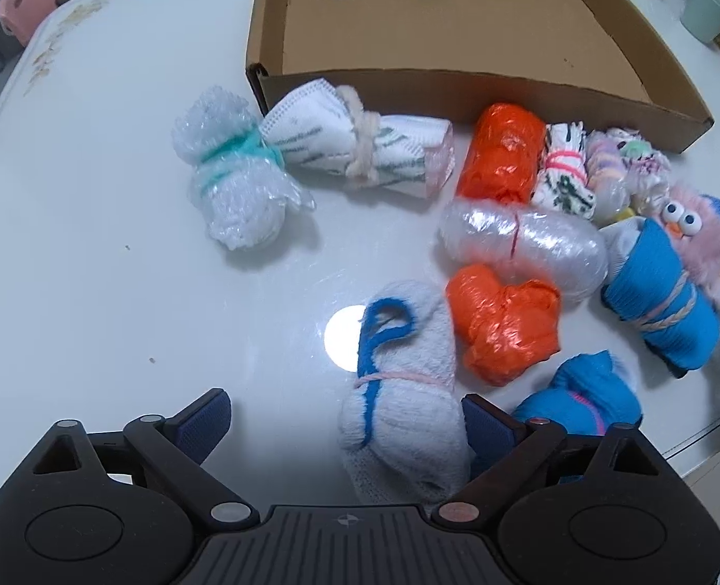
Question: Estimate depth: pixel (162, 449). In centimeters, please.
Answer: around 7.6 centimeters

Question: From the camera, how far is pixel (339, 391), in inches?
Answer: around 6.5 inches

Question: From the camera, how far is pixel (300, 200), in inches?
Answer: around 6.4 inches

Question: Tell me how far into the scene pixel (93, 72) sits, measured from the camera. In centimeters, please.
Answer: around 23.2 centimeters

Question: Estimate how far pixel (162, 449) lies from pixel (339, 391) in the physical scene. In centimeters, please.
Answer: around 9.7 centimeters

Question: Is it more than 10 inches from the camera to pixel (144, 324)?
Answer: nope

